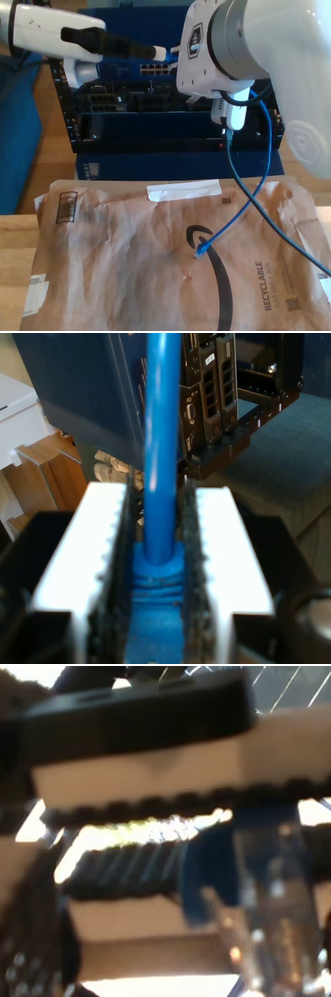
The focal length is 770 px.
**Depth to the point at (8, 995), please.**
88 mm

**Of the point at (288, 935) and the point at (97, 666), which one is farther from the camera?**
the point at (97, 666)

**Relative to the camera, is the point at (168, 926) nearer than the point at (317, 671)?**
yep

**Tell me the distance between the point at (168, 926) and the point at (97, 666).**
2115 mm

**What depth does the camera see the point at (93, 870) at?**
120 mm

**What depth would a depth sensor at the camera report for the point at (97, 681)?**
2187 mm

**Report the point-to-point distance between the point at (97, 681) and the point at (317, 671).**
1157 mm

